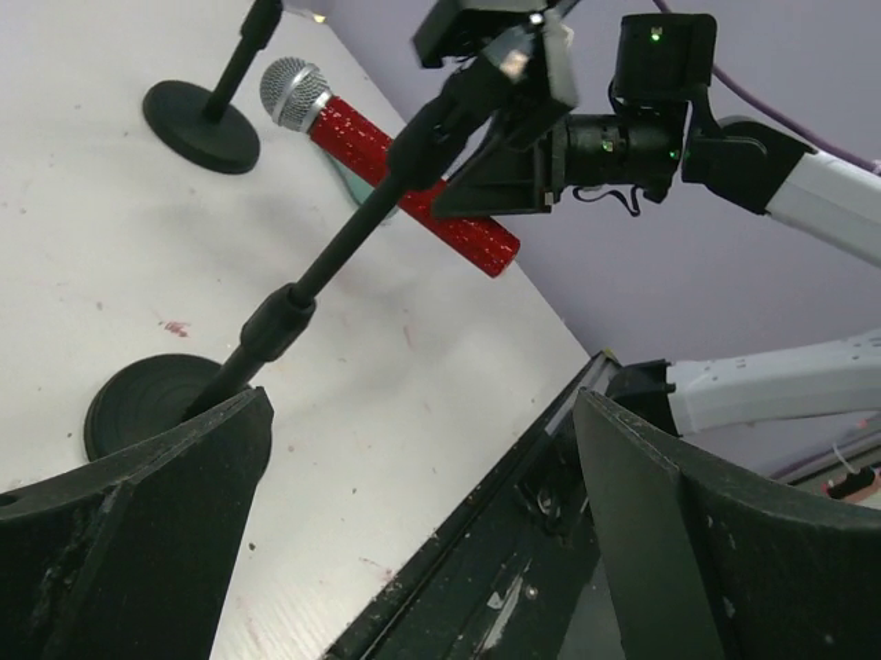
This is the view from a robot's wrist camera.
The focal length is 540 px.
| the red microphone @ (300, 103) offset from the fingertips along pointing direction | 29.1 cm. |
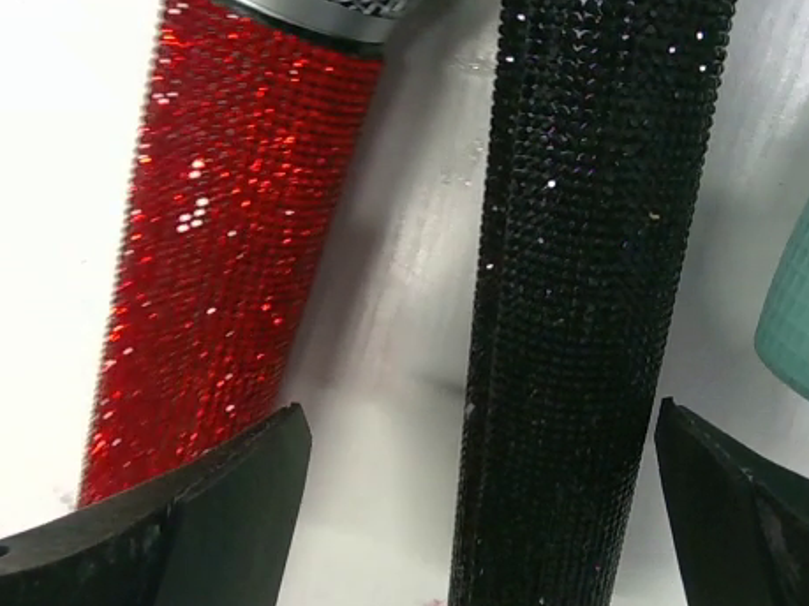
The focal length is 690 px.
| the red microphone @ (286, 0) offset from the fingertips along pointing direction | 2.9 cm. |
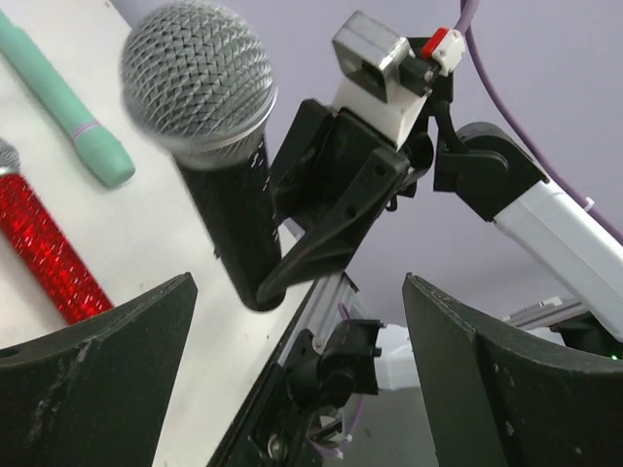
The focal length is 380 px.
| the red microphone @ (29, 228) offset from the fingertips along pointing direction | 13.5 cm. |
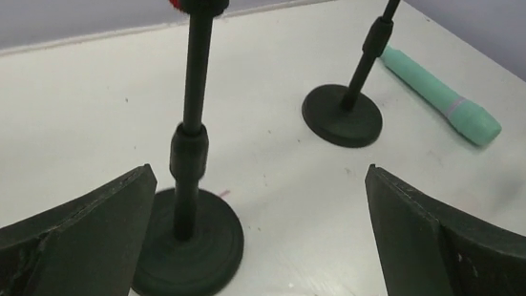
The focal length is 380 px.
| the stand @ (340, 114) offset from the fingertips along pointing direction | 24.8 cm. |
